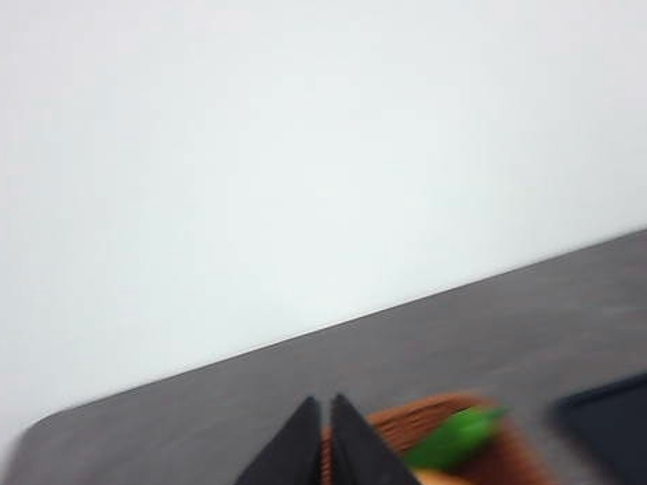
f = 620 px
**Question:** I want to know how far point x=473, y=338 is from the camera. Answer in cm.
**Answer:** 71.6 cm

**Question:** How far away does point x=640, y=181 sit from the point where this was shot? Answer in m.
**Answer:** 0.869 m

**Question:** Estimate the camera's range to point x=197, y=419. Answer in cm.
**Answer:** 68.4 cm

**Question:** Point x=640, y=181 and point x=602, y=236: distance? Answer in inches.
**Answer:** 3.5 in

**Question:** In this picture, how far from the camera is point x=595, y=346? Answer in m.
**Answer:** 0.652 m

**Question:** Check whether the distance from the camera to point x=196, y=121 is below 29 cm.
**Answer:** Nope

